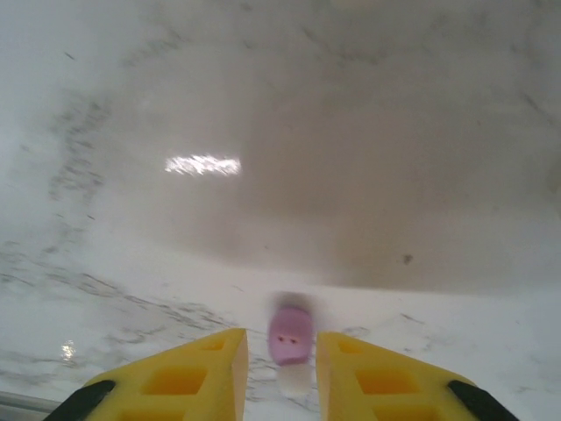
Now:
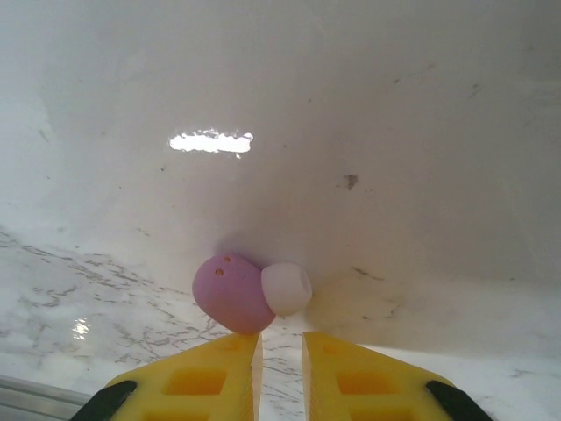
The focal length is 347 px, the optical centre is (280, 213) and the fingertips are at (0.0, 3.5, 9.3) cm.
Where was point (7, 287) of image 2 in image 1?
[98, 327]
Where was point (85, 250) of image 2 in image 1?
[182, 300]
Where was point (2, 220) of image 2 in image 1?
[114, 277]
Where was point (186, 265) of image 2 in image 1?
[263, 312]
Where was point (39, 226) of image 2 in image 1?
[147, 282]
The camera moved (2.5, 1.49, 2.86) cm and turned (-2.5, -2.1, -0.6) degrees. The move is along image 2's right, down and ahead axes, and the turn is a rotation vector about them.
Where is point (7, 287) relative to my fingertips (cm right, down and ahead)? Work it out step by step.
In image 1: (98, 327)
Lens distortion: small
With the camera's turn undone = (98, 327) rotated by (2.5, 2.1, 0.6) degrees = (115, 307)
Parallax in x = 115 - 7 = 108 px
Pixels from centre = 115 - 280 = -165 px
Depth = (focal length × move right - pixels from centre × move ahead) / parallax = (347 × 2.5 - (-165) × 2.86) / 108 = (867.5 - (-471.9)) / 108 = 1339.4 / 108 = 12.4 cm
Right of the camera ≈ -9.9 cm
Down from the camera ≈ 2.7 cm
Offset = (right, down, depth) - fingertips = (-9.9, 2.7, 12.4) - (0.0, 3.5, 9.3) = (-9.9, -0.8, 3.1) cm
Would closing now pinch that exact spot? no
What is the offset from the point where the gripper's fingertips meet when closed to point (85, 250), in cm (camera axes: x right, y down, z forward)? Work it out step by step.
In image 1: (182, 300)
Lens distortion: small
With the camera's turn undone = (182, 300) rotated by (2.5, 2.1, 0.6) degrees = (196, 282)
Parallax in x = 196 - 85 = 111 px
Pixels from centre = 196 - 280 = -84 px
Depth = (focal length × move right - pixels from centre × move ahead) / parallax = (347 × 2.5 - (-84) × 2.86) / 111 = (867.5 - (-240.24)) / 111 = 1107.74 / 111 = 10.0 cm
Right of the camera = (x - centre x) × depth / focal length = (85 - 280) × 10.0 / 347 = -5.6 cm
Down from the camera = (y - centre y) × depth / focal length = (250 - 213) × 10.0 / 347 = 1.1 cm
Offset = (right, down, depth) - fingertips = (-5.6, 1.1, 10.0) - (0.0, 3.5, 9.3) = (-5.6, -2.4, 0.7) cm
Would closing now pinch that exact spot? no
